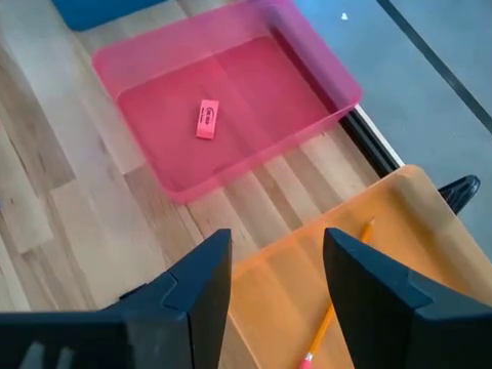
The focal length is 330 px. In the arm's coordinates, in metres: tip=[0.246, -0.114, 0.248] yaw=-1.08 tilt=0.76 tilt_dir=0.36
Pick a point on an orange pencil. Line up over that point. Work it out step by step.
Orange pencil: pixel (319, 336)
Where the gripper would land: (228, 296)
Gap right in the image ~ 0.096 m
Gap up in the image ~ -0.039 m
Image right, in the arm's axes = (cos(yaw), sin(yaw)) = (cos(-1.08), sin(-1.08)) = (0.471, -0.882)
Image up, in the arm's axes = (-sin(yaw), cos(yaw)) = (0.882, 0.471)
Move = gap right * image right + gap up * image up = 0.096 * (0.471, -0.882) + (-0.039) * (0.882, 0.471) = (0.011, -0.103) m
New position = tip + move = (0.246, -0.114) + (0.011, -0.103) = (0.257, -0.217) m
Distance to move = sqrt(0.011**2 + (-0.103)**2) = 0.104 m
Lined up before the move (within 0.02 m)? 0.104 >= 0.02, so no
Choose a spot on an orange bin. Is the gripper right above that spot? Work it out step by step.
Orange bin: pixel (420, 241)
Where the gripper would land: (228, 296)
Gap right in the image ~ 0.230 m
Gap up in the image ~ 0.066 m
Image right, in the arm's axes = (cos(yaw), sin(yaw)) = (cos(-1.08), sin(-1.08)) = (0.471, -0.882)
Image up, in the arm's axes = (-sin(yaw), cos(yaw)) = (0.882, 0.471)
Move = gap right * image right + gap up * image up = 0.230 * (0.471, -0.882) + 0.066 * (0.882, 0.471) = (0.167, -0.172) m
New position = tip + move = (0.246, -0.114) + (0.167, -0.172) = (0.413, -0.286) m
Distance to move = sqrt(0.167**2 + (-0.172)**2) = 0.240 m
Lined up (within 0.02 m)? 0.240 >= 0.02, so no
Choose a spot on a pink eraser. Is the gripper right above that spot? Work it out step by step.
Pink eraser: pixel (208, 117)
Where the gripper would land: (228, 296)
Gap right in the image ~ -0.032 m
Gap up in the image ~ 0.208 m
Image right, in the arm's axes = (cos(yaw), sin(yaw)) = (cos(-1.08), sin(-1.08)) = (0.471, -0.882)
Image up, in the arm's axes = (-sin(yaw), cos(yaw)) = (0.882, 0.471)
Move = gap right * image right + gap up * image up = -0.032 * (0.471, -0.882) + 0.208 * (0.882, 0.471) = (0.168, 0.126) m
New position = tip + move = (0.246, -0.114) + (0.168, 0.126) = (0.414, 0.012) m
Distance to move = sqrt(0.168**2 + 0.126**2) = 0.210 m
Lined up (within 0.02 m)? 0.210 >= 0.02, so no
